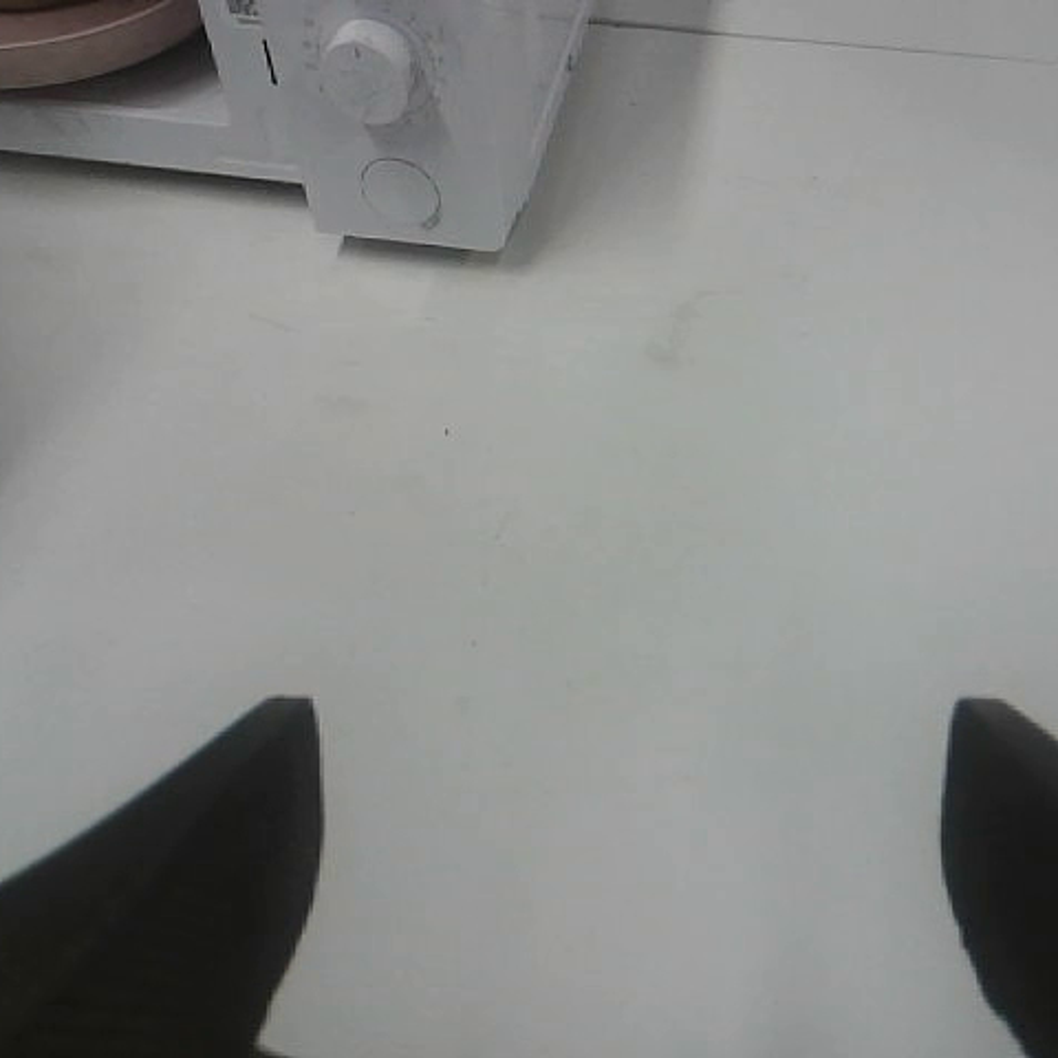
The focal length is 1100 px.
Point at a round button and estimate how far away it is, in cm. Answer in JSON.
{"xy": [400, 188], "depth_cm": 49.7}
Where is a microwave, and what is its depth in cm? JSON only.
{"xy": [408, 111], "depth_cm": 46.4}
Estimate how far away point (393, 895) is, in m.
0.344
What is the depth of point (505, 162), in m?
0.491
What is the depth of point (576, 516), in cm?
43.9
